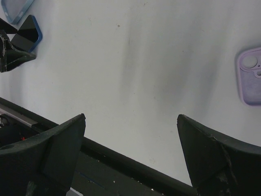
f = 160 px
The depth at the purple case at [251, 75] is 20.8 cm.
To be in line with the purple case at [251, 75], the fingertips should slide 15.8 cm right.
